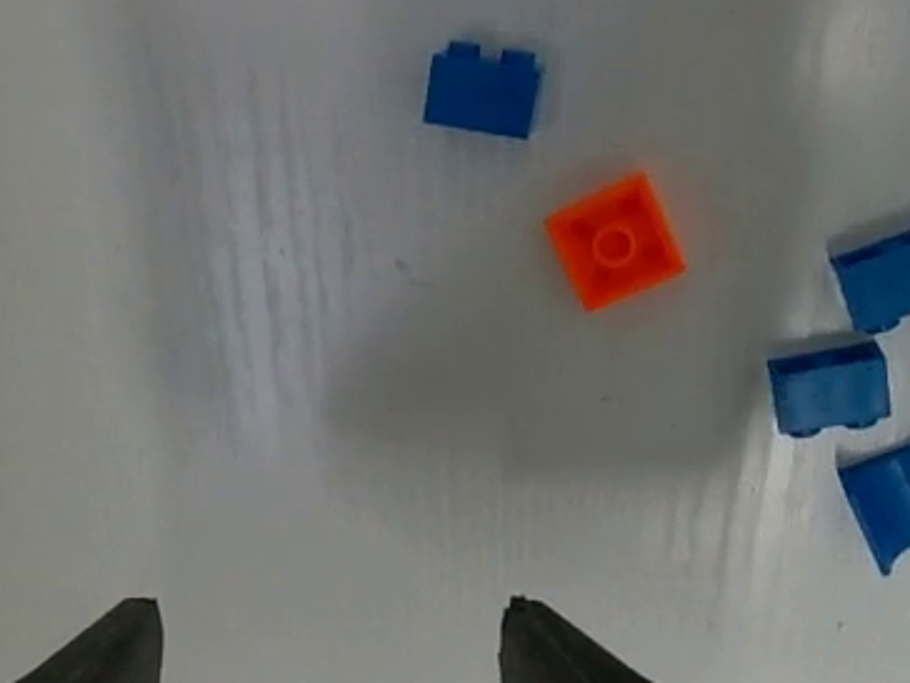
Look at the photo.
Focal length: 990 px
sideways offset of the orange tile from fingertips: 1.7 inches to the right
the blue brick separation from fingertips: 3.2 inches
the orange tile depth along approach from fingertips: 1.7 inches
